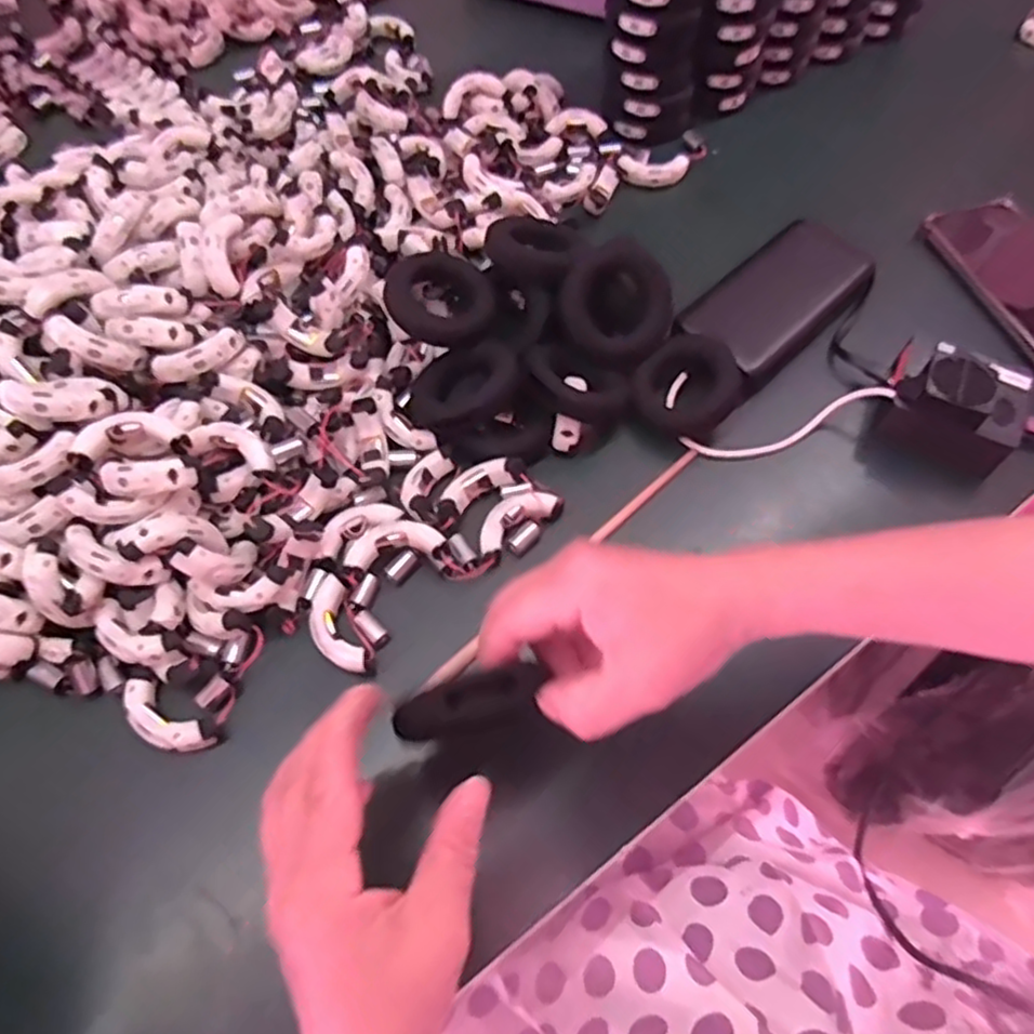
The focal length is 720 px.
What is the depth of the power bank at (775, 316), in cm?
51.4
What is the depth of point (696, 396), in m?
0.462
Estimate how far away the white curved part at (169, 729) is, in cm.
36.7
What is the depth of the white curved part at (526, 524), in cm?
43.0
